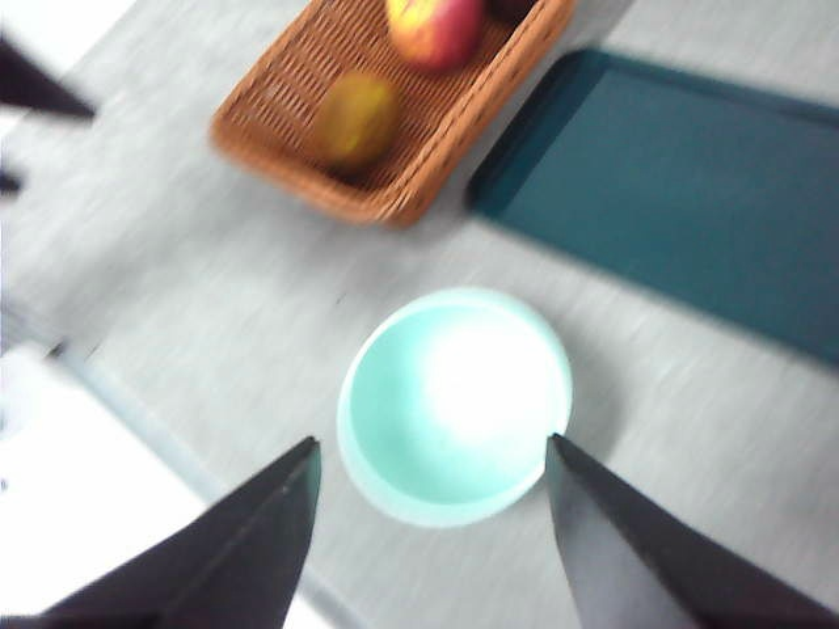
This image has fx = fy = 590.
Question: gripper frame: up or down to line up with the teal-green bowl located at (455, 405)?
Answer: down

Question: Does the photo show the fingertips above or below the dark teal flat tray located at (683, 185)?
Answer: Below

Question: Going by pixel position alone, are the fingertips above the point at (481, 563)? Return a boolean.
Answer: True

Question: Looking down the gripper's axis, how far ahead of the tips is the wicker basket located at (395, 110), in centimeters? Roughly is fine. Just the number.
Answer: 35

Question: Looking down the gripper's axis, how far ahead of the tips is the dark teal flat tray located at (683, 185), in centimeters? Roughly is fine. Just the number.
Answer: 27

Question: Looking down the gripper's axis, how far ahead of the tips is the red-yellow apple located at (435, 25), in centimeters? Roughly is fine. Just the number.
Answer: 35

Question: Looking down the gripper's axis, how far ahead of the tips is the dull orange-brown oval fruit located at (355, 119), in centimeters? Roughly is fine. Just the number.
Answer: 33

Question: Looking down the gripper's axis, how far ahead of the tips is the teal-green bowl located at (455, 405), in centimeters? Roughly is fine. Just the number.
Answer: 21

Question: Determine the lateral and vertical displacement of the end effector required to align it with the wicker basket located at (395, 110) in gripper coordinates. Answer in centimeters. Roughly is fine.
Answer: left 3; up 5

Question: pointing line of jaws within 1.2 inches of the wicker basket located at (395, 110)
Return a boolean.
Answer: False

